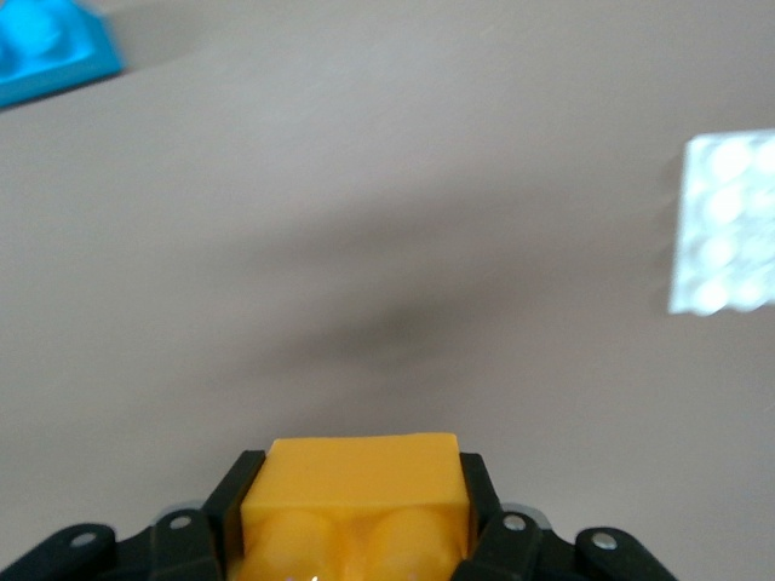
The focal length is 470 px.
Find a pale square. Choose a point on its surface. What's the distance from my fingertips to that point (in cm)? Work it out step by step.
Where the fingertips would meet: pixel (361, 473), depth ~ 16.4 cm
Pale square: pixel (724, 224), depth ~ 32.6 cm
Forward = object depth - fingertip depth = 32.6 - 16.4 = 16.2 cm
Right of the fingertips ~ 24.4 cm
Down from the fingertips ~ -11.2 cm
Straight-line distance = sqrt(forward**2 + right**2 + down**2) = sqrt(16.2**2 + 24.4**2 + (-11.2)**2) = 31.4 cm
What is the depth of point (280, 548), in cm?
11.3
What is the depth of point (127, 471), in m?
0.37
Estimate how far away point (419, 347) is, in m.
0.36
